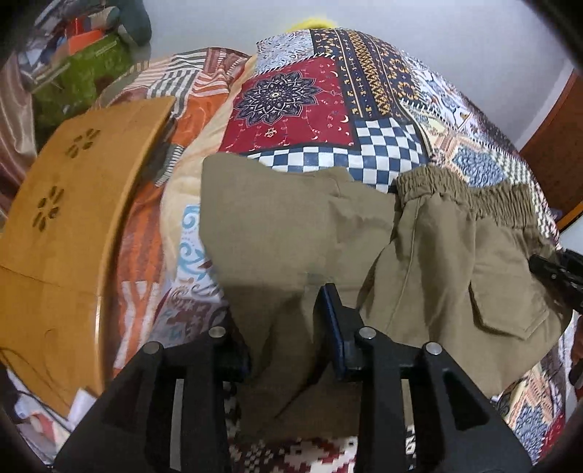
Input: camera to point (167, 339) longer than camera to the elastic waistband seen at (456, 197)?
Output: no
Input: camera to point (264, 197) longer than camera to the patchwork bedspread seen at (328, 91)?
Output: no
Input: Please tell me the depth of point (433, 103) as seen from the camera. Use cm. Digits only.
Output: 27.9
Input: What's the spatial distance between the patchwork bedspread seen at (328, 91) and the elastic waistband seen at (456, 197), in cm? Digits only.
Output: 20.8
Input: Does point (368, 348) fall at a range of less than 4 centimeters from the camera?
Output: no
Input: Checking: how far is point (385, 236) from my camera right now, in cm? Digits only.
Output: 15.4
